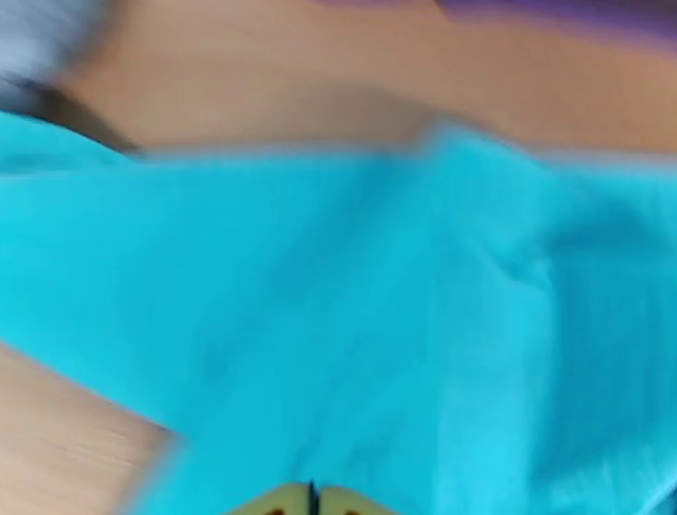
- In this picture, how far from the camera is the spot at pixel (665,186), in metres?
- 0.221 metres
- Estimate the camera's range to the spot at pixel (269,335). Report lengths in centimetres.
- 21.1 centimetres
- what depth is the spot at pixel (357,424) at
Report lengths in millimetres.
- 205 millimetres
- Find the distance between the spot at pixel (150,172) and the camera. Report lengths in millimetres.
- 221 millimetres
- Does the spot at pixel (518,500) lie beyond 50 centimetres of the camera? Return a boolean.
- false
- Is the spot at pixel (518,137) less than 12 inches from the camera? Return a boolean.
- true
